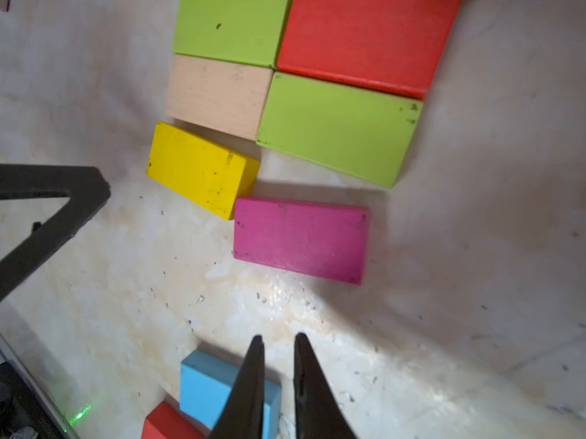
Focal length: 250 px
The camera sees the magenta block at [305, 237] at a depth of 0.109 m.
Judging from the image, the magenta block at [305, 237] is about 0.060 m long.
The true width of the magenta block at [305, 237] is 0.029 m.
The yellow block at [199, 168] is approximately 0.030 m in width.
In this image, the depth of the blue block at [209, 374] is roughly 0.140 m.
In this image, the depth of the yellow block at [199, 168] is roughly 0.129 m.
